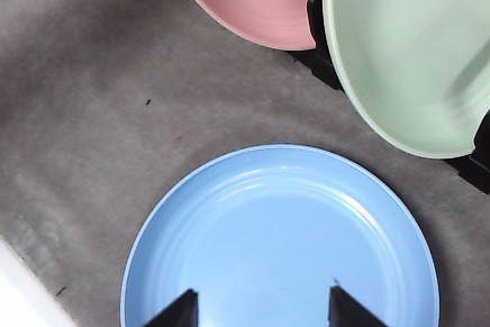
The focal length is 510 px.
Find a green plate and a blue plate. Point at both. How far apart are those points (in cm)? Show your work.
Green plate: pixel (443, 28), depth ≈ 32.5 cm
Blue plate: pixel (280, 242), depth ≈ 34.8 cm
Offset across the image ≈ 17.4 cm
Depth offset = 34.8 - 32.5 = 2.3 cm
Distance = sqrt(offset across the image^2 + depth offset^2) = sqrt(17.4^2 + 2.3^2) = 17.6 cm
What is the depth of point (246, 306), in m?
0.338
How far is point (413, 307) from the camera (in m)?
0.312
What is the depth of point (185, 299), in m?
0.114
